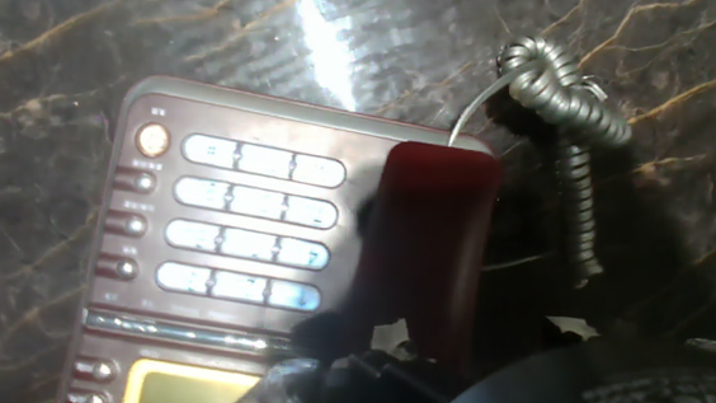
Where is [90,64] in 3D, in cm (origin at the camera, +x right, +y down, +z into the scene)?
(-12.4, -6.4, 27.2)

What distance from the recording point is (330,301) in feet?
0.815

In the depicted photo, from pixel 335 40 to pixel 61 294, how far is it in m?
0.183

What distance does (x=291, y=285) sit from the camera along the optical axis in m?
0.247

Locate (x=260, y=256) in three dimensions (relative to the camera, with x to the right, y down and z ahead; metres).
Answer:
(-0.041, 0.023, 0.246)

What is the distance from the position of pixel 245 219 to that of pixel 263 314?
41 millimetres

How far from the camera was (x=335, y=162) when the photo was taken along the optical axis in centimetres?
25.0

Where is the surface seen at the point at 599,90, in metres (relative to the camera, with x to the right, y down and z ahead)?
(0.107, -0.049, 0.251)

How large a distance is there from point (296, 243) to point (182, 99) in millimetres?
78

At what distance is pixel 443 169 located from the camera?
0.812 ft

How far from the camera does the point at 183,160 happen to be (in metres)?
0.246

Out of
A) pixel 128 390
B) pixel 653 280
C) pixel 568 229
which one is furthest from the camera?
pixel 653 280

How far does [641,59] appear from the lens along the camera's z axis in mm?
275

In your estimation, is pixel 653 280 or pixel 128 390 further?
pixel 653 280

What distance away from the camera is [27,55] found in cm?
27.1

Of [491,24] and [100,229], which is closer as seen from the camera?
[100,229]

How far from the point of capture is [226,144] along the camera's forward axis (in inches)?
9.71

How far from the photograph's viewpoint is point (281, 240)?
247 mm

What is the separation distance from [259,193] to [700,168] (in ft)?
0.710

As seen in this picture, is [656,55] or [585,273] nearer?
[585,273]

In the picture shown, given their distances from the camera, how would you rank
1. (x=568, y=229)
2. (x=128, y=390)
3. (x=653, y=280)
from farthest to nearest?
(x=653, y=280), (x=568, y=229), (x=128, y=390)

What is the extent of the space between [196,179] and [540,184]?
0.536ft

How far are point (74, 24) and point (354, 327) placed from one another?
0.617 ft
